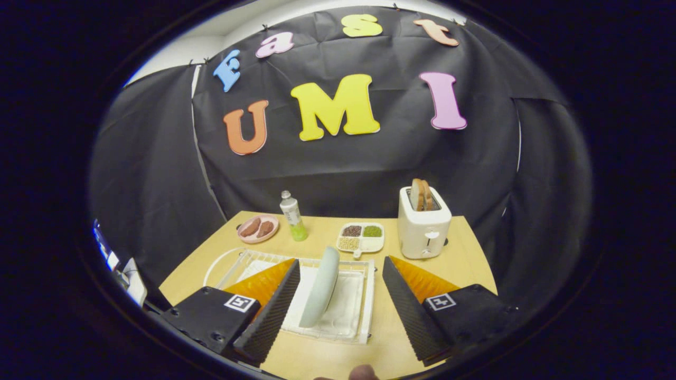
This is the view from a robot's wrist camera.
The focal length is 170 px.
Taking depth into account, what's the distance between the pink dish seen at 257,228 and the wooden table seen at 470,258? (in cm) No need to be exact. 84
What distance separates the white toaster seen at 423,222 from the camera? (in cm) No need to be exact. 39
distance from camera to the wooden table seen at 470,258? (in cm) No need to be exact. 39
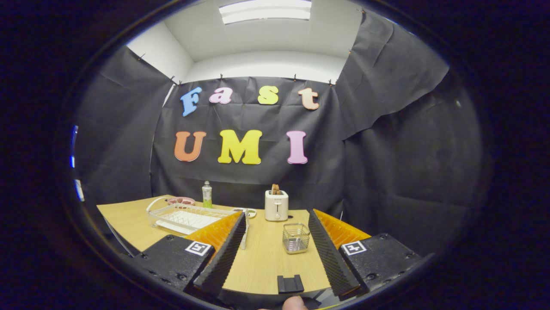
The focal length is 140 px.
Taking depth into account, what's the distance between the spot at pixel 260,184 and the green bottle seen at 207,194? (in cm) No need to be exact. 43
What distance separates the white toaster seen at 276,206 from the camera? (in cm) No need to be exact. 68
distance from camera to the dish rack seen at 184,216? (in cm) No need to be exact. 50
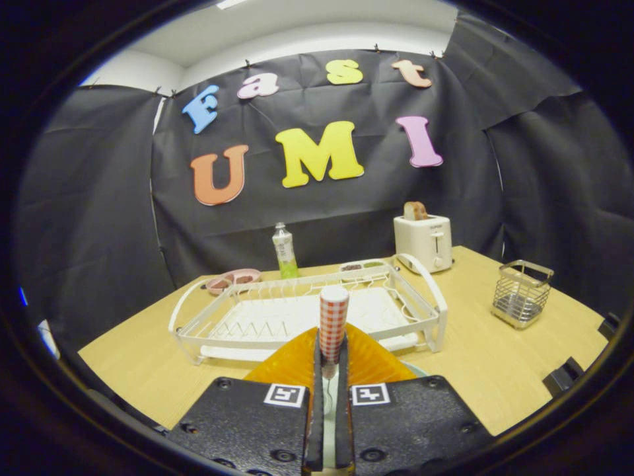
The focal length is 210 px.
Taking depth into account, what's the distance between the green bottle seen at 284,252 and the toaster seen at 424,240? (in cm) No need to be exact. 40
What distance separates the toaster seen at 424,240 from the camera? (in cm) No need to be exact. 52
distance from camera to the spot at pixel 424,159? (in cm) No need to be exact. 82
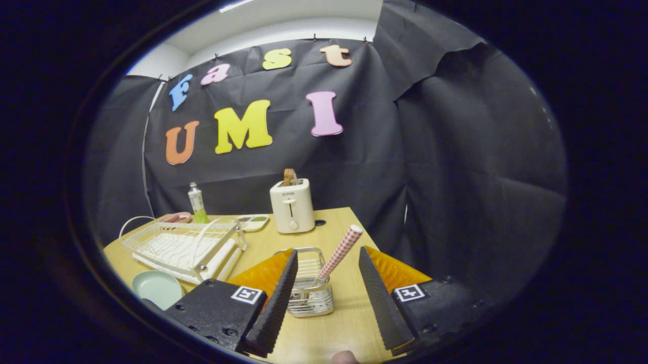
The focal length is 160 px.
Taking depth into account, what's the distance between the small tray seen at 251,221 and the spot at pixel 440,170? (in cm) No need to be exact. 79
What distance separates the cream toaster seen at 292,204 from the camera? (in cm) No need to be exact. 46
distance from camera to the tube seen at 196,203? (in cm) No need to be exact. 51
